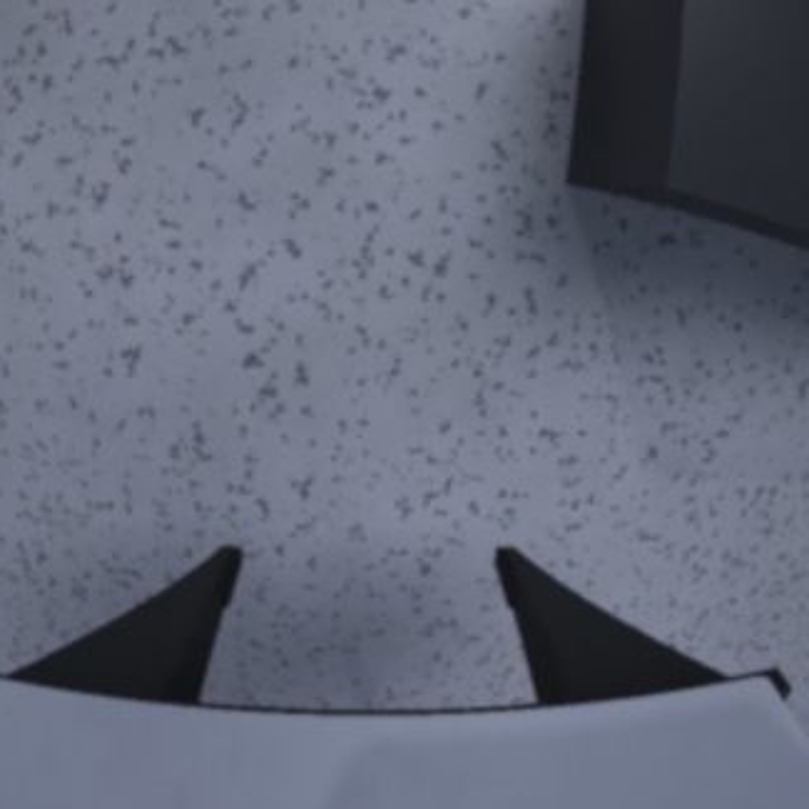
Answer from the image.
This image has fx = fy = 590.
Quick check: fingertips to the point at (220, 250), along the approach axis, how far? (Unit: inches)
approx. 1.6 in
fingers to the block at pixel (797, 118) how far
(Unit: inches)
approx. 4.9 in
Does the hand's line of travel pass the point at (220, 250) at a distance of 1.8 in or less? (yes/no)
no
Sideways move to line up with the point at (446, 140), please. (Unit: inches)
right 0.7 in
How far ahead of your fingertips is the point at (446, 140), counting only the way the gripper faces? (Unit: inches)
approx. 1.6 in
